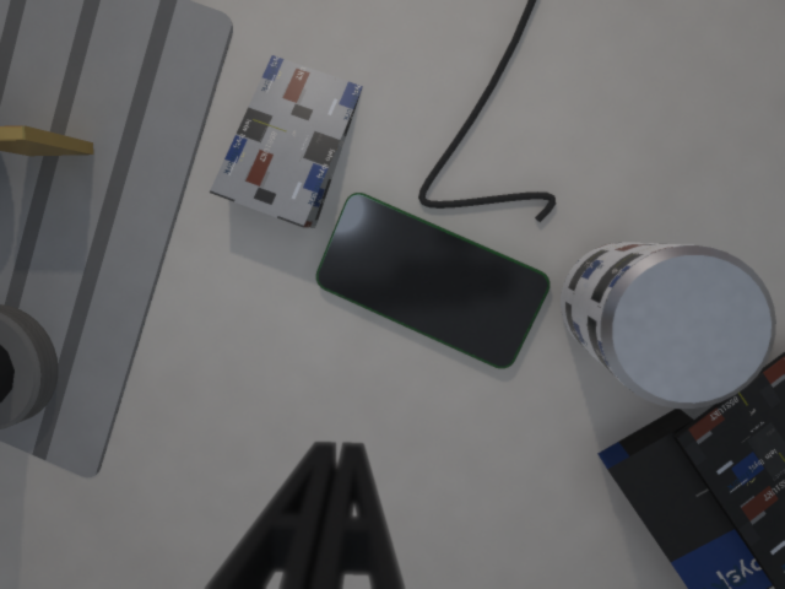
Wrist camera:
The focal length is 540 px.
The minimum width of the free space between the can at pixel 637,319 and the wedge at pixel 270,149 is 16.5 cm.
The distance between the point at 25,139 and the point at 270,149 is 14.0 cm.
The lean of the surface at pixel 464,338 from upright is 90 degrees.
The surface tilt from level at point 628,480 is 0 degrees.
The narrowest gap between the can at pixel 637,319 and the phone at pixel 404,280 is 0.8 cm.
